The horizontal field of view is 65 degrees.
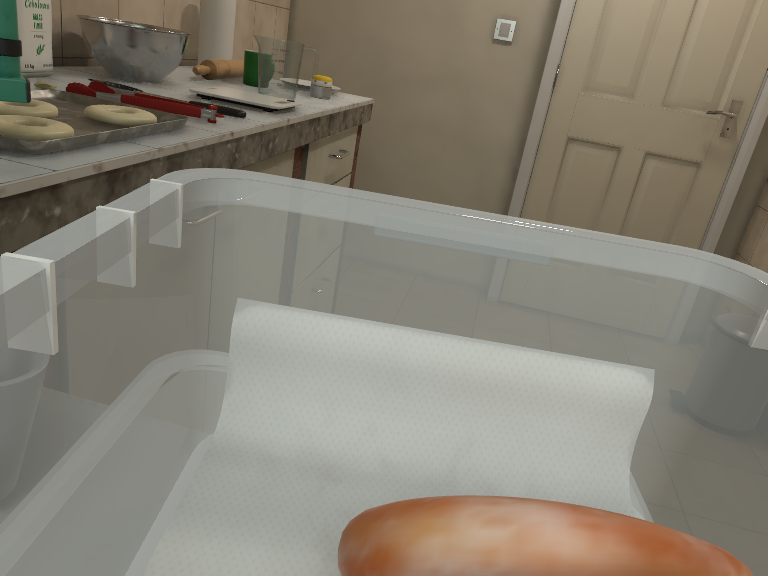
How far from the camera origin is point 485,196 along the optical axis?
2.89 meters

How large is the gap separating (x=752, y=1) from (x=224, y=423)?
109.73 inches

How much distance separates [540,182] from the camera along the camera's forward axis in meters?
2.71

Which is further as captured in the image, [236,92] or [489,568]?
[236,92]

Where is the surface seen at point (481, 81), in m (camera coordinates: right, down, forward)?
(0.437, -0.926, 2.718)

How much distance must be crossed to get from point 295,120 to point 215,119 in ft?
0.94

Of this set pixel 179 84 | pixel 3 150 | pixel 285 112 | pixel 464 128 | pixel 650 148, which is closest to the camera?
pixel 3 150

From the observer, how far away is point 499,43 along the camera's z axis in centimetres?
264.9

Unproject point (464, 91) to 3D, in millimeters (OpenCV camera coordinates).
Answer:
(365, -891, 2747)

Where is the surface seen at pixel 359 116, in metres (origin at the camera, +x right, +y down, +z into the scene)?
(-0.078, -0.546, 1.929)

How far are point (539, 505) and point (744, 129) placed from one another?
9.300 ft

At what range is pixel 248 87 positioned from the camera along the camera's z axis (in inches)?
68.67

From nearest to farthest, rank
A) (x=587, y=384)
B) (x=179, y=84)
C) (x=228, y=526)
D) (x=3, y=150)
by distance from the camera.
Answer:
(x=228, y=526) < (x=587, y=384) < (x=3, y=150) < (x=179, y=84)

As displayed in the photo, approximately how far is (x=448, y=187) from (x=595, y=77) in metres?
0.79

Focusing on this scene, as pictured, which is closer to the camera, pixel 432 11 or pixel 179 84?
pixel 179 84

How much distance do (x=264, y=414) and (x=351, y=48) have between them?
9.088 ft

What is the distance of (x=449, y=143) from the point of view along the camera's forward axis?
283.9 centimetres

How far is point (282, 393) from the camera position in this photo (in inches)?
10.79

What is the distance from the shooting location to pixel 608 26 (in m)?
2.45

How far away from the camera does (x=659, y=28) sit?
95.03 inches

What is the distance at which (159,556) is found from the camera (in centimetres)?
20.5

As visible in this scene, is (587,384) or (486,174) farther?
(486,174)

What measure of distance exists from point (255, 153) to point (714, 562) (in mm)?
1147
